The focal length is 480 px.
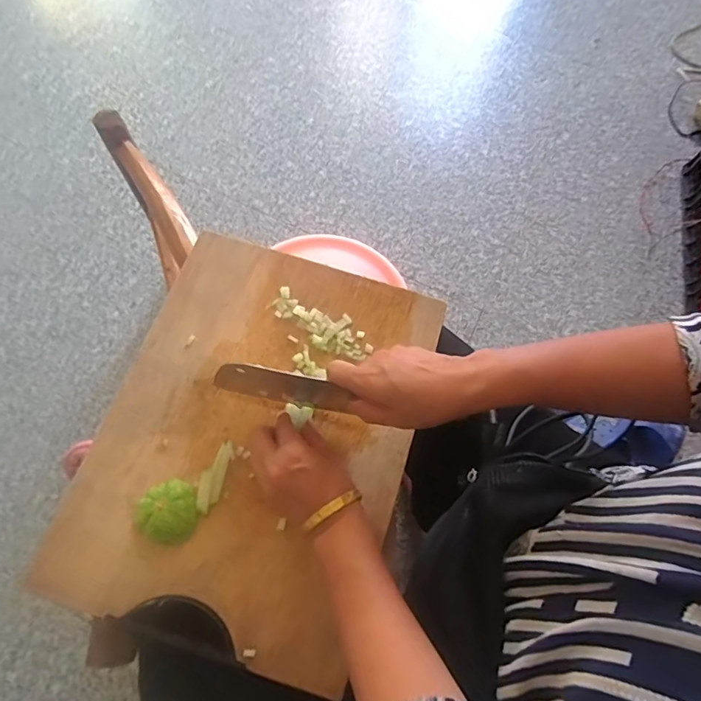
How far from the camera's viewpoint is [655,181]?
3.776 feet

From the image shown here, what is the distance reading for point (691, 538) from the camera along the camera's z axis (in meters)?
0.225

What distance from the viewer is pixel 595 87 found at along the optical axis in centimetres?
125.0

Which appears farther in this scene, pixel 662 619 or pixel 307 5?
pixel 307 5

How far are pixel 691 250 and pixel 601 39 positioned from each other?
68.6cm

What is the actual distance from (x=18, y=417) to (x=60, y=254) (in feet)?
1.127

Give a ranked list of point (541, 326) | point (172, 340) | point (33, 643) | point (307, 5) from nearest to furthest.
point (172, 340) < point (33, 643) < point (541, 326) < point (307, 5)

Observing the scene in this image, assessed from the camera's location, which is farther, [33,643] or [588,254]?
[588,254]

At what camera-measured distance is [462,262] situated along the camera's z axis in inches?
40.98

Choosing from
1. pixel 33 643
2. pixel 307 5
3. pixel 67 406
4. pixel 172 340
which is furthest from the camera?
pixel 307 5

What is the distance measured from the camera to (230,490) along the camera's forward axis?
46.1 centimetres

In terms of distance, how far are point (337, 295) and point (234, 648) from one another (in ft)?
1.144

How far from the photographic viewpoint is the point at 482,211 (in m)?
1.076

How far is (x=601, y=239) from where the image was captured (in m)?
1.076

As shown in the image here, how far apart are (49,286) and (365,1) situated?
3.660ft

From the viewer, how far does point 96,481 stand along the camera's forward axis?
457 millimetres

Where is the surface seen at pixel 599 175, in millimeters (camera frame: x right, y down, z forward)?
(594, -418, 1146)

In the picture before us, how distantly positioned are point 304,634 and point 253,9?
145.9 centimetres

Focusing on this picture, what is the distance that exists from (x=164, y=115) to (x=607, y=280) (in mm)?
1078

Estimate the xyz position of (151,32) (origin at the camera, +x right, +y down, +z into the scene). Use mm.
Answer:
(-507, -809, 1223)

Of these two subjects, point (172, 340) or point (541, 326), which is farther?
point (541, 326)

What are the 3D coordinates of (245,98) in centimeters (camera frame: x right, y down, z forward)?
(-25.5, -61.0, 116.2)

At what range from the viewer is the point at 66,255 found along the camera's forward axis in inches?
39.19
